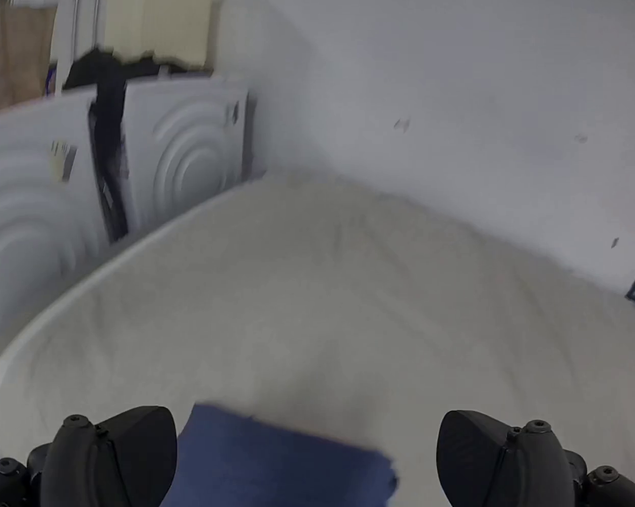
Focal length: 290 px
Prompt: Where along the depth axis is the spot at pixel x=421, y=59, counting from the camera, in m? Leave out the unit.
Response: 0.836

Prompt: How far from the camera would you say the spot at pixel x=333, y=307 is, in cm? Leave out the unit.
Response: 50.0

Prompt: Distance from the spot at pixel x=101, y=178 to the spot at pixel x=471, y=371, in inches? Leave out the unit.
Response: 37.6

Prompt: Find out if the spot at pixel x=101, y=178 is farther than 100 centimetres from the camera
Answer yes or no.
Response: no

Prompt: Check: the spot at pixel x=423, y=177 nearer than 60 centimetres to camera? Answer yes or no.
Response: no

